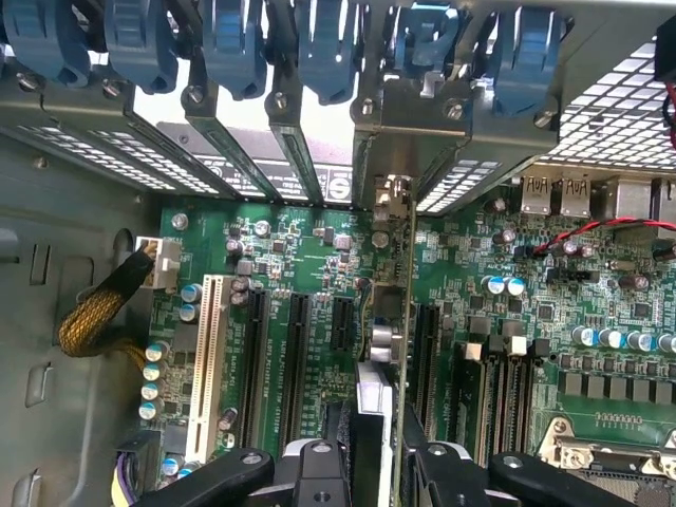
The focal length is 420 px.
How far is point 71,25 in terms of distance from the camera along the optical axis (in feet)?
0.293

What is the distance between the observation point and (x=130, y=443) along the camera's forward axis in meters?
0.189

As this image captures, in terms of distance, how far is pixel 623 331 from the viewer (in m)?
0.200

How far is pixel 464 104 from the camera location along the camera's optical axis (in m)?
0.095

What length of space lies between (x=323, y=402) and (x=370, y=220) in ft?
0.303

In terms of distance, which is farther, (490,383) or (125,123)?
(490,383)

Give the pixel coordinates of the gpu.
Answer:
(408, 277)

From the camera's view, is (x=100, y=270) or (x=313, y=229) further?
(x=313, y=229)

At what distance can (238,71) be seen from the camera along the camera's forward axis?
8.7 cm

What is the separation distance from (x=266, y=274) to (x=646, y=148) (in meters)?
0.164

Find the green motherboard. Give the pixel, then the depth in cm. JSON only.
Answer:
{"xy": [306, 263], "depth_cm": 20.6}

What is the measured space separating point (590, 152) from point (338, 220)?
11.0 cm

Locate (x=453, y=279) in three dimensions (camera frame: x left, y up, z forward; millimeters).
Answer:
(-57, -10, 204)

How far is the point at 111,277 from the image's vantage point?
14.7 cm

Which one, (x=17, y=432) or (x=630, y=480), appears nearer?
(x=17, y=432)

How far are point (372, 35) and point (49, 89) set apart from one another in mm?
78

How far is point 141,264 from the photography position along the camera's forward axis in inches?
6.25

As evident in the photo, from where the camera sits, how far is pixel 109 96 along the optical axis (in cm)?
9.9

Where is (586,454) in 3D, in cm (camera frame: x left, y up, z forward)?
(-11.7, -9.2, 19.3)
